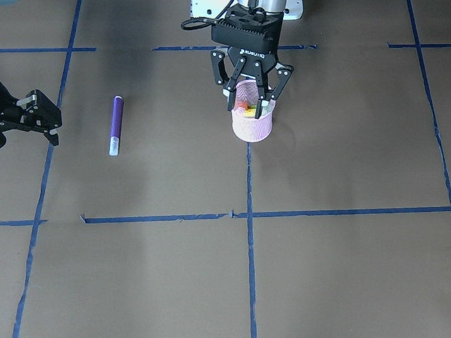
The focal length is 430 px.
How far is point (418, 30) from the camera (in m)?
1.04
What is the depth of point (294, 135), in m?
0.91
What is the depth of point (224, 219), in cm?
83.2
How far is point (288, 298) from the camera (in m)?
0.78
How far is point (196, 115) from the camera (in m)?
0.92
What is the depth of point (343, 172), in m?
0.88
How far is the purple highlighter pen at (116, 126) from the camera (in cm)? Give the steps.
True size ≈ 13.2 cm
Edge pixels: (112, 156), (120, 96)
Apparent size = √((120 - 112)² + (156 - 96)²) = 61 px
Depth = focal length × true size / apparent size = 430 × 13.2 / 61 = 93.0 cm
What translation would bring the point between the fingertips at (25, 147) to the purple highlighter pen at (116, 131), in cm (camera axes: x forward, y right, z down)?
21.5, 6.0, -4.1
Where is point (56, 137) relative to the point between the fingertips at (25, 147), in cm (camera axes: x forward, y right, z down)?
-0.8, 5.2, -1.5
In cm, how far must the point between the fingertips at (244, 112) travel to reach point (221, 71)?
8.2
